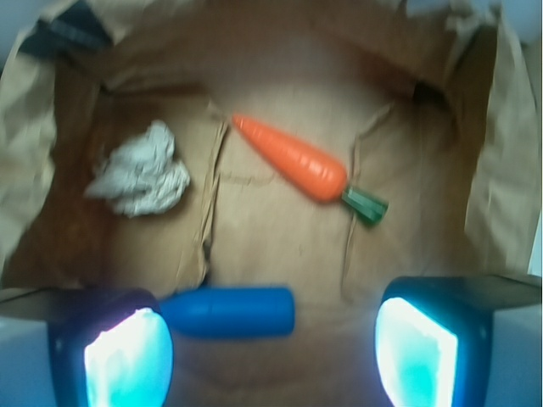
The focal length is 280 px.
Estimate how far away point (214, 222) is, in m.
0.210
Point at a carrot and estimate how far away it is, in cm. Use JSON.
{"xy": [304, 164], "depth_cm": 19.0}
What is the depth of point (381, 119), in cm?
19.2
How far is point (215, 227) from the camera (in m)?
0.209
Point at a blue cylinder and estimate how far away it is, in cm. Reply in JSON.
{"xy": [202, 313], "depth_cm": 17.4}
